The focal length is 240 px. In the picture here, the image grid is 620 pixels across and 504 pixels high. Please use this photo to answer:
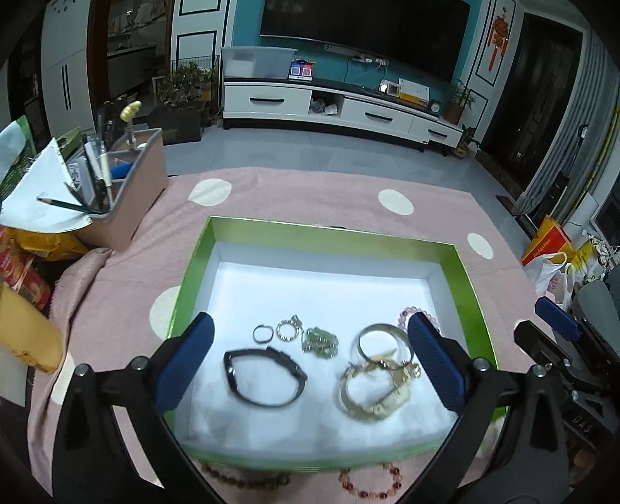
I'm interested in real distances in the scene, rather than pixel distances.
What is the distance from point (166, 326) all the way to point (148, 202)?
203 millimetres

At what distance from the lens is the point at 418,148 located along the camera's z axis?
1.841 metres

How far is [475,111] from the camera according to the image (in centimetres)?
175.1

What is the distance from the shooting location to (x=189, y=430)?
0.140 m

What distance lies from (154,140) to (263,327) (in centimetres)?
30.2

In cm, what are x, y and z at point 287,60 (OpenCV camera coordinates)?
(-14.7, -120.8, 120.4)

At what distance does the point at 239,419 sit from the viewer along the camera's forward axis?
15.9cm

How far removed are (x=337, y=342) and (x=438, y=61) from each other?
230.9 centimetres

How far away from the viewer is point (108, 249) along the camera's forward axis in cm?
23.5

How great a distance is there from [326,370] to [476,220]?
0.466 metres

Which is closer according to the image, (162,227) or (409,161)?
(162,227)

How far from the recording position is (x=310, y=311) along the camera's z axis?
9.65 inches

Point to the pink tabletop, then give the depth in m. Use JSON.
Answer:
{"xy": [310, 193], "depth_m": 0.382}

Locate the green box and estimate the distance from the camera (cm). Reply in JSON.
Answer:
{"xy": [329, 236], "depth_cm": 23.6}

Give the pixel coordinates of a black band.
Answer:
(266, 378)

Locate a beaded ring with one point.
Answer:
(288, 330)

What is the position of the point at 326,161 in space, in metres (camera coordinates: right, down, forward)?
(0.100, -0.521, 1.407)

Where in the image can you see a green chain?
(319, 341)

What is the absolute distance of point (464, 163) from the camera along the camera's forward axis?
6.653ft

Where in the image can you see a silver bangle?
(382,341)

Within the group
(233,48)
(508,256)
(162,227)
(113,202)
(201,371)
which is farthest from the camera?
(233,48)

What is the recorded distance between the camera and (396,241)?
240mm
